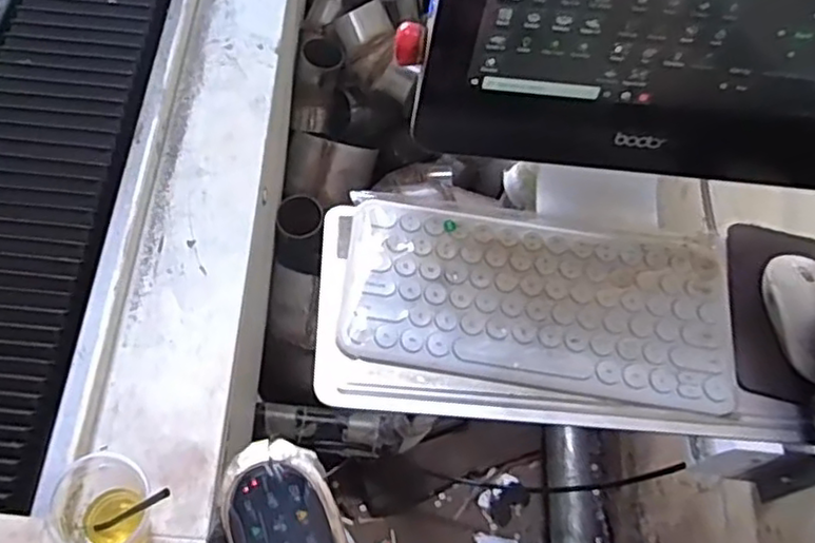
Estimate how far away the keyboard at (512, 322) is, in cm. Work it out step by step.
Edges: (343, 284), (731, 334)
Actual size ≈ 29.2 cm
Apparent size = √((731 − 343)² + (334 − 284)²) = 391 px
Focal length ≈ 700 px
Depth = focal length × actual size / apparent size = 700 × 29.2 / 391 = 52.3 cm
